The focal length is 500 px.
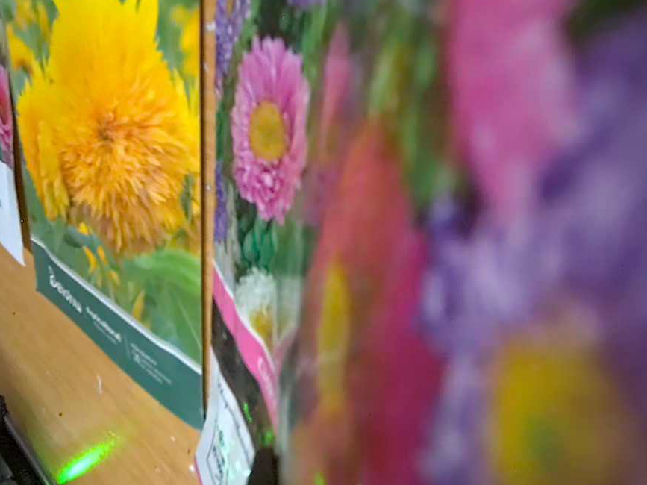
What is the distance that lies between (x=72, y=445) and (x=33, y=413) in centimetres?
5.2

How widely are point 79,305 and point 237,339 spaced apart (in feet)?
0.33

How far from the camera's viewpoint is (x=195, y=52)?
0.11 m

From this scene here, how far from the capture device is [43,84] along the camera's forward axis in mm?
165

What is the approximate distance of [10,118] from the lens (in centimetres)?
19.0

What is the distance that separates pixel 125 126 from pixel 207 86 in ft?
0.13

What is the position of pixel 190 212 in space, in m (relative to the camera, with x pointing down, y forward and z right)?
(-0.008, 0.133, -0.036)

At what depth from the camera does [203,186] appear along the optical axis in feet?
0.41

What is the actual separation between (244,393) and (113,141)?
0.261 feet

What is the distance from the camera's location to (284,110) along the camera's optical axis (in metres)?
0.10

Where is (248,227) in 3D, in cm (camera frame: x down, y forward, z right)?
(-0.3, 11.5, -1.7)

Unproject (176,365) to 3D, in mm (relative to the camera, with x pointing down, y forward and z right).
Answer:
(36, 160, -47)

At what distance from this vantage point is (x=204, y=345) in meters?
0.15

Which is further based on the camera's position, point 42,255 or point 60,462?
point 60,462

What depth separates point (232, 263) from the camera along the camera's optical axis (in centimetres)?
12.5

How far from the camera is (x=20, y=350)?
0.27 meters

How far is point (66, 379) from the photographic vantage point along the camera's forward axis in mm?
233

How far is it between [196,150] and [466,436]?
0.09 meters

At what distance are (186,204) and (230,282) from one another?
2.4 cm
